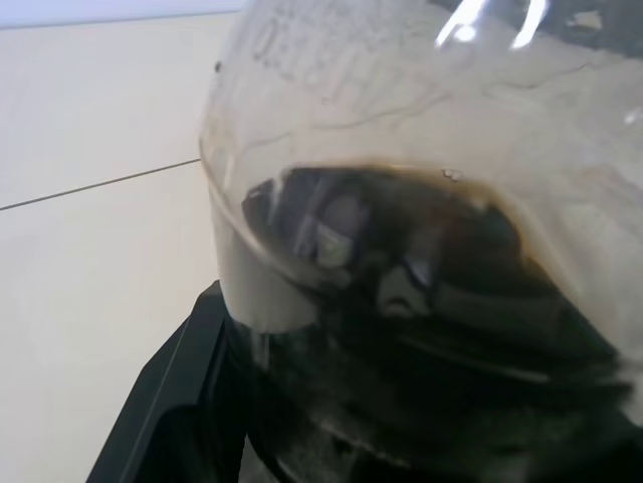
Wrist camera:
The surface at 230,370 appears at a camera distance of 0.067 m.
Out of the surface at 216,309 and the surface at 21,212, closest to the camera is the surface at 216,309.
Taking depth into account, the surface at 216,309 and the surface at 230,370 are 0.011 m apart.
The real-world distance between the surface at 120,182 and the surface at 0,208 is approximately 0.055 m.
